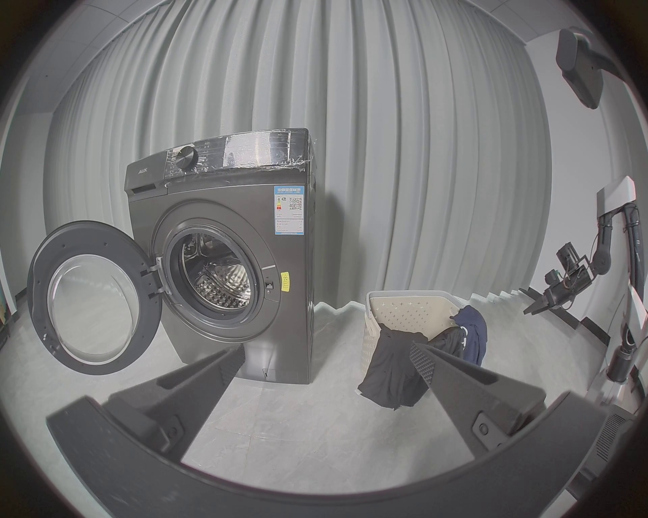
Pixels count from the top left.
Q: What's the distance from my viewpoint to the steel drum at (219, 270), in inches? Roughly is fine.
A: 29 inches
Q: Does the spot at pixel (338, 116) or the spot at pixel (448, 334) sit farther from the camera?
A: the spot at pixel (338, 116)
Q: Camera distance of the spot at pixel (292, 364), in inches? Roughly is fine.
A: 21 inches
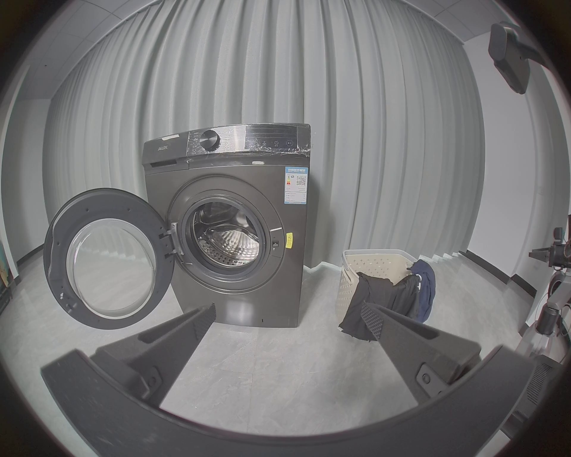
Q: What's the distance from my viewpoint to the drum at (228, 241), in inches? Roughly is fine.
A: 32 inches
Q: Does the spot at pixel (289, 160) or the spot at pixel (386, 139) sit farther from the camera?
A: the spot at pixel (386, 139)
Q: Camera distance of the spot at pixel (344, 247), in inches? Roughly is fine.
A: 43 inches
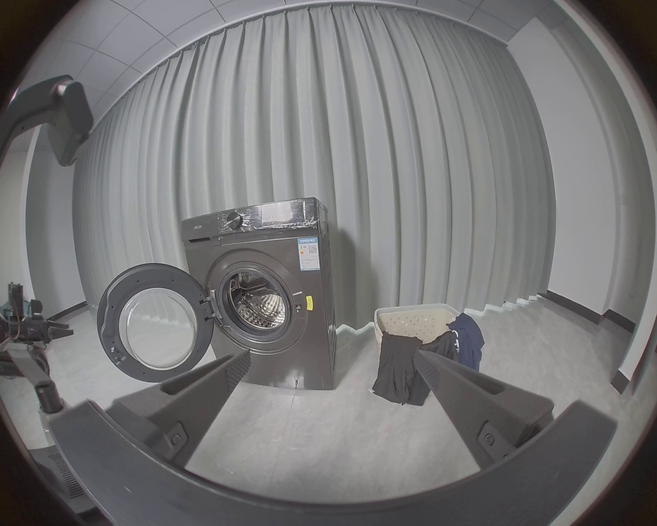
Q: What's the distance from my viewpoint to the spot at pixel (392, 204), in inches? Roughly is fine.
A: 40 inches
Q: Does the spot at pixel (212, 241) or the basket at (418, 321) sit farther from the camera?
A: the basket at (418, 321)
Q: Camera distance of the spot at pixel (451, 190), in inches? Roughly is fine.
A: 41 inches
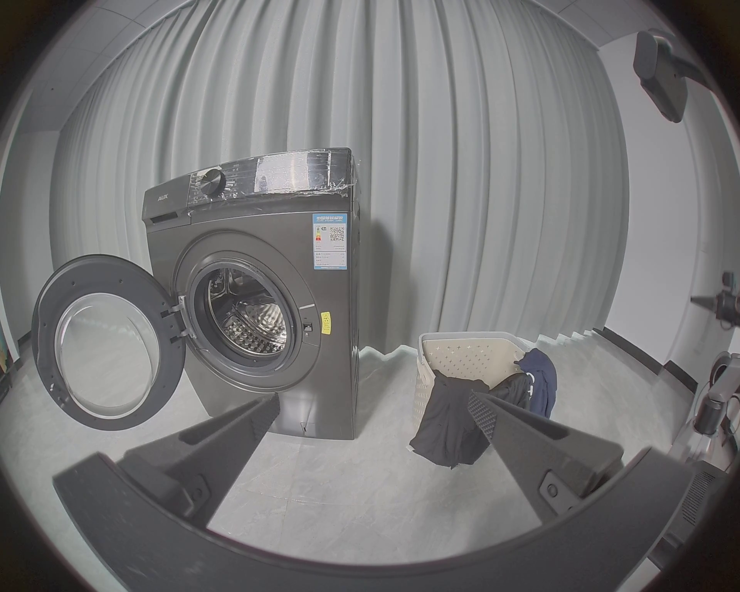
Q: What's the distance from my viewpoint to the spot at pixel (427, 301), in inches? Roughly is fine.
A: 40 inches
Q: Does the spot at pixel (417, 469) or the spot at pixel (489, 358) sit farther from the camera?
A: the spot at pixel (489, 358)
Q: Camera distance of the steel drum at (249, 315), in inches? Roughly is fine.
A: 29 inches
